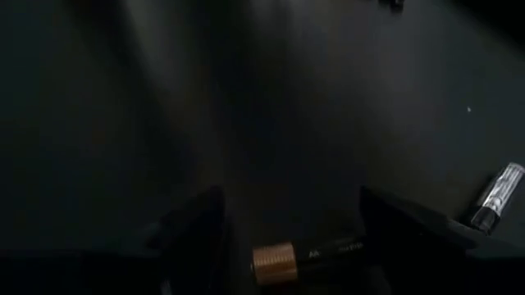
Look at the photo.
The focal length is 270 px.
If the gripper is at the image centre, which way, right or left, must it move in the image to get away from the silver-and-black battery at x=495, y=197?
Left.

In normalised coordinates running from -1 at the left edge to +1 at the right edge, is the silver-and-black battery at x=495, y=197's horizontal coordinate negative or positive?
Positive.

